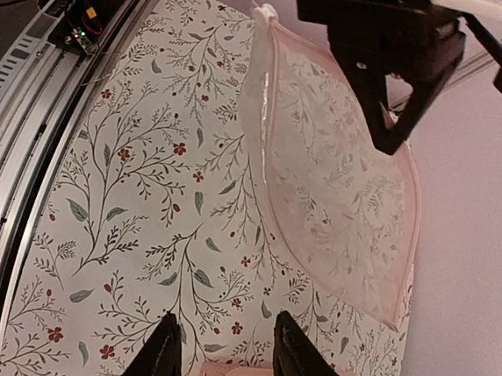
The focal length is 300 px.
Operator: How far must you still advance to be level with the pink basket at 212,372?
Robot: Roughly 10.0 cm.
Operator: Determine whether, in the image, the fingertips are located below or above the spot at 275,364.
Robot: Above.
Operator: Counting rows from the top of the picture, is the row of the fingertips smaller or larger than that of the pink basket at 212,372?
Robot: Smaller.
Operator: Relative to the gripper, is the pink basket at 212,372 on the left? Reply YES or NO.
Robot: YES
